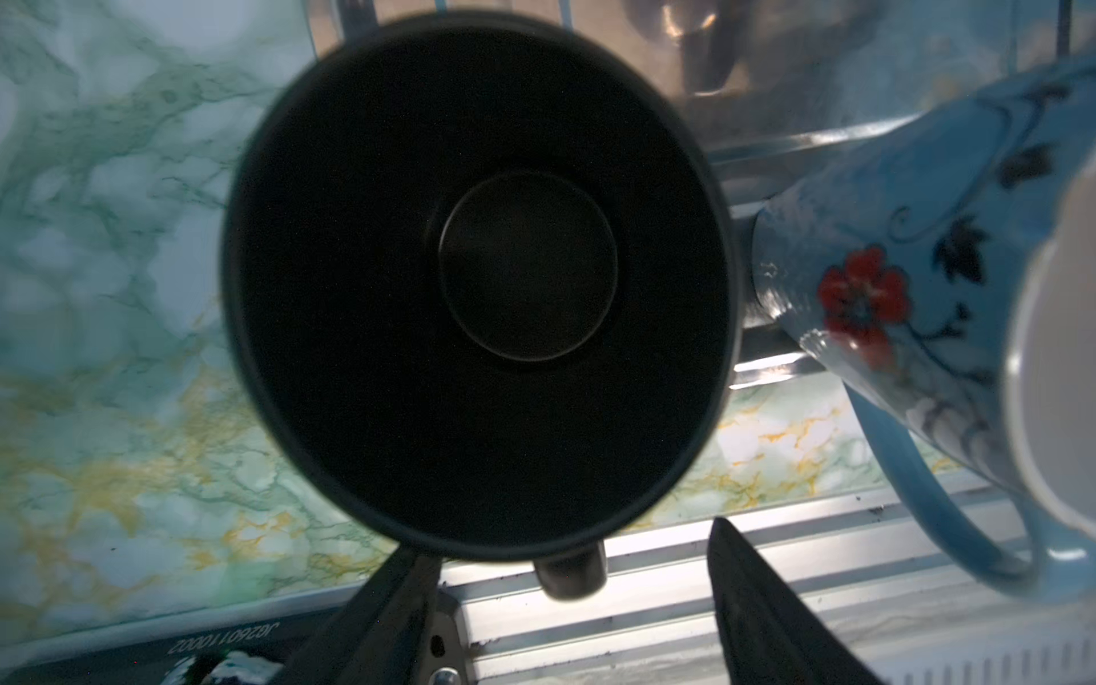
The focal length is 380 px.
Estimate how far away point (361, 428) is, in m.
0.076
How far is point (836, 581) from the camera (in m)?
0.191
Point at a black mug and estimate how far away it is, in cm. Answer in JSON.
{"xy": [481, 269], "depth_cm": 14.4}
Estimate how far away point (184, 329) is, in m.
0.150
